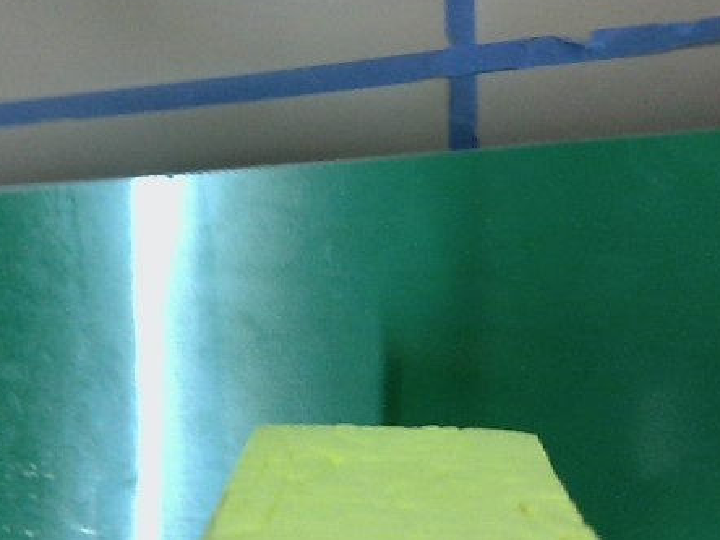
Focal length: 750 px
Q1. At what distance from the camera does the surface at (x=341, y=278) appear? A rough figure will do.
A1. Roughly 193 millimeters from the viewpoint.

Q2. Camera-wise, the surface at (x=70, y=229) or the surface at (x=237, y=158), which is closer?
A2. The surface at (x=70, y=229) is nearer the lens.

Q3. farther from camera: the surface at (x=195, y=85) than the surface at (x=64, y=321)? Write 1 for yes and 0 for no.
A3. 1

Q4. What distance is the surface at (x=539, y=391) from the camera at? A rough figure will do.
A4. I'd say 186 millimeters.

